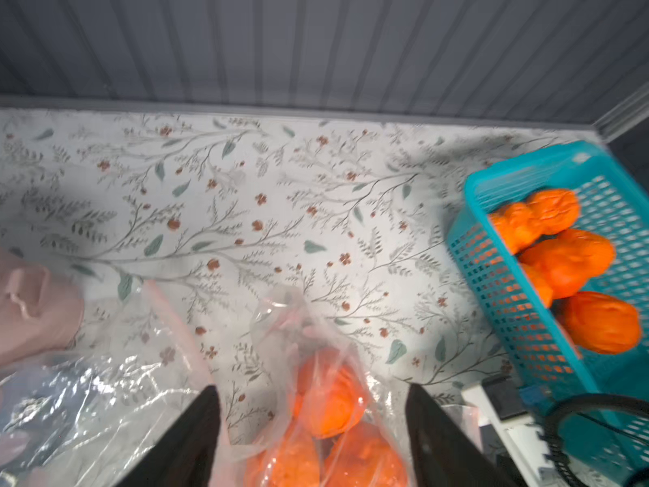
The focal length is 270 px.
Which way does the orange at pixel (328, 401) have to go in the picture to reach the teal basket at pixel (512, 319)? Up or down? Up.
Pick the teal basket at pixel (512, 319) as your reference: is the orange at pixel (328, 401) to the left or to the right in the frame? Left.
